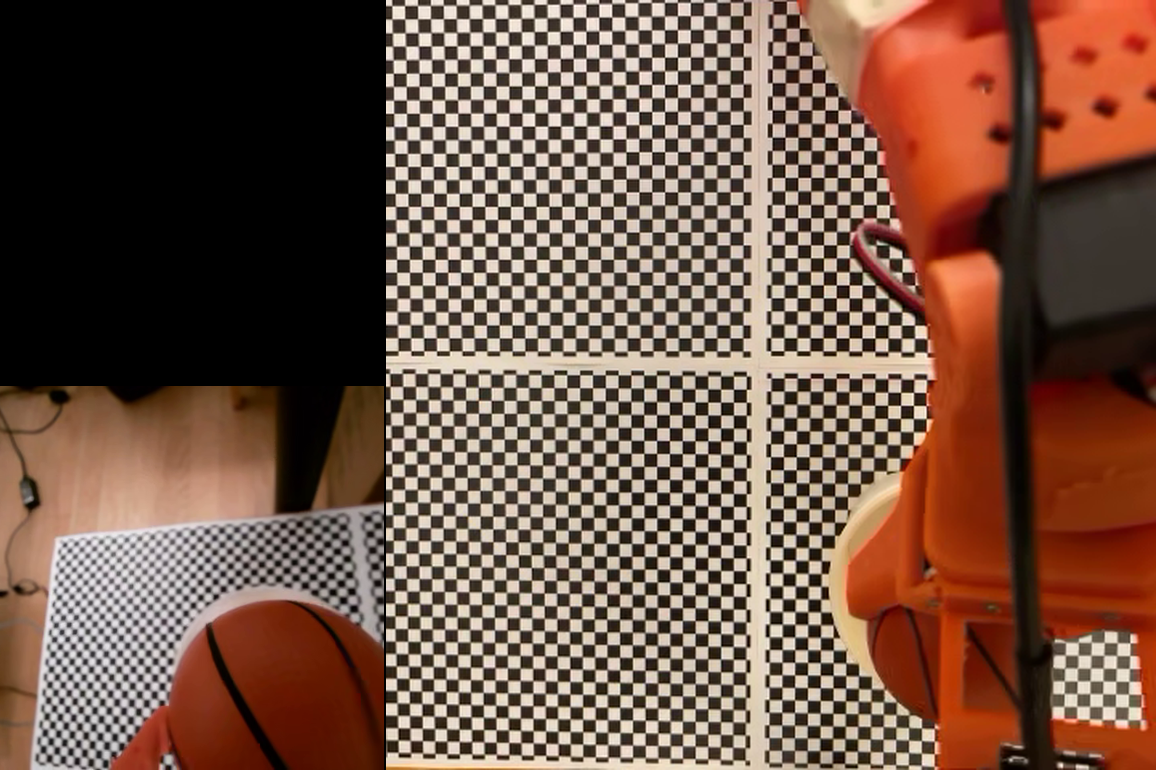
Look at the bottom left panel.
**Question:** Report the depth value at the small adapter at (27, 490). Round it.
**Answer:** The small adapter at (27, 490) sits about 105 centimeters away.

**Question:** Figure out the depth difference between point (201, 502) and the closer point (292, 580)
Round it.
**Answer:** That's about 71 centimeters.

**Question:** What's the depth of point (11, 523) in this frame? Round it.
**Answer:** Approximately 106 centimeters.

**Question:** Tell me the distance from the viewpoint to point (107, 419). Round it.
**Answer:** 108 centimeters, roughly.

**Question:** How far from the camera would you say point (34, 420) is? Round it.
**Answer:** About 115 centimeters.

**Question:** how far away is point (94, 460) from the camera in this shot
Round it.
**Answer:** Point (94, 460) sits about 105 centimeters away.

**Question:** distance from camera to point (93, 477)? Round it.
**Answer:** It's 103 centimeters away.

**Question:** distance from the small adapter at (27, 490) to point (107, 419)? Round it.
**Answer:** Somewhere around 40 centimeters.

